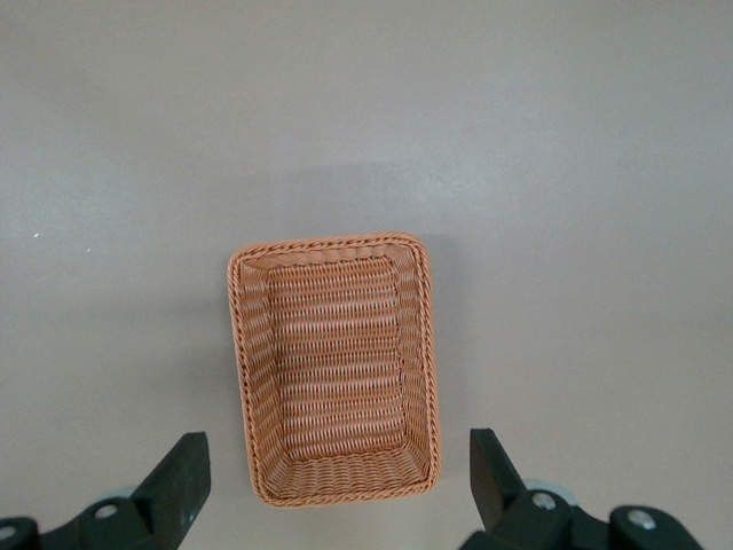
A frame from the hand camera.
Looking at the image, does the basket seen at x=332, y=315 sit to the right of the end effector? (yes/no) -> No.
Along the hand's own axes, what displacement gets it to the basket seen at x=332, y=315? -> Left: 3.4 cm, down: 4.3 cm, forward: 43.2 cm.
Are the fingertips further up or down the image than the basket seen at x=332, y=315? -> Down.
